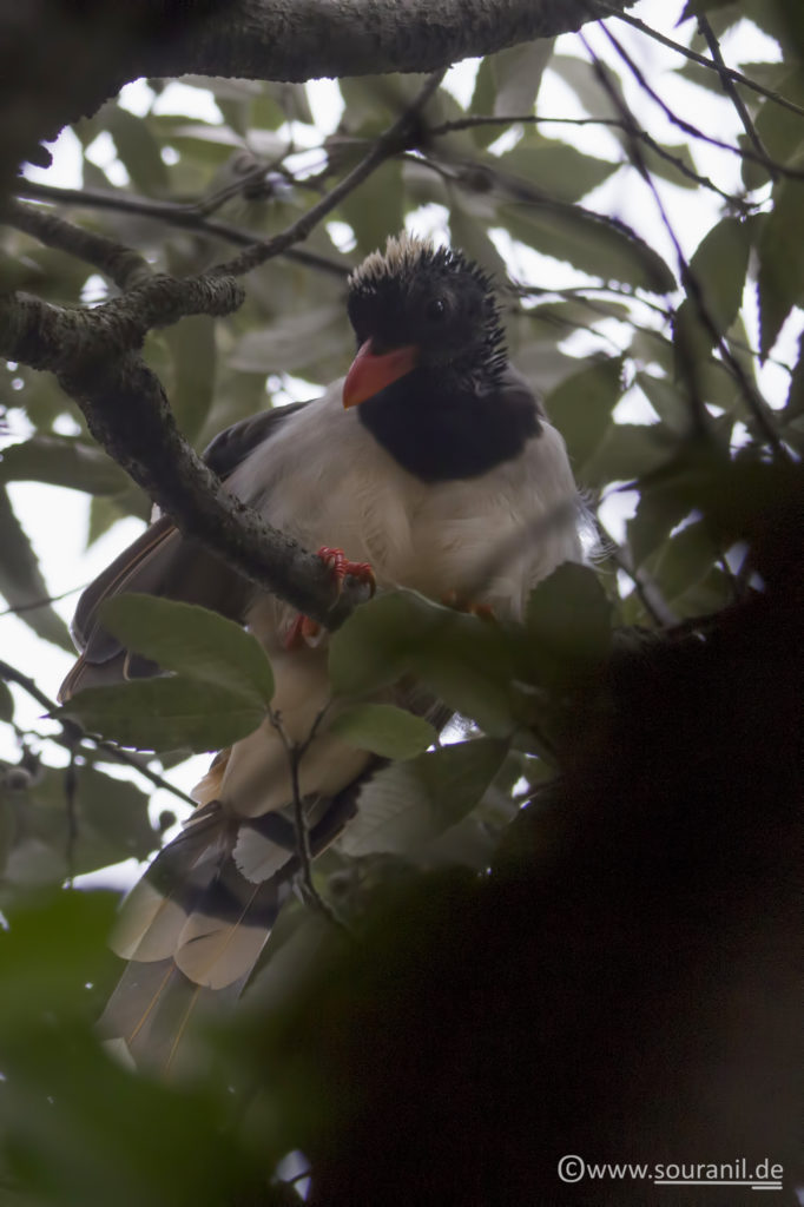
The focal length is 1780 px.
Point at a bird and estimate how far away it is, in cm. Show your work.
Position in the image: (374, 521)
Endpoints: (127, 1047), (483, 274)
Apparent size = sqrt((483 - 127)**2 + (1047 - 274)**2) = 851 px
True size ~ 29.0 cm
Distance = focal length * true size / apparent size = 1780 * 29.0 / 851 = 60.7 cm
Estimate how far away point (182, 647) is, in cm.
39.9
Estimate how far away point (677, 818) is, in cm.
35.1
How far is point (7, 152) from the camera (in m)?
0.330
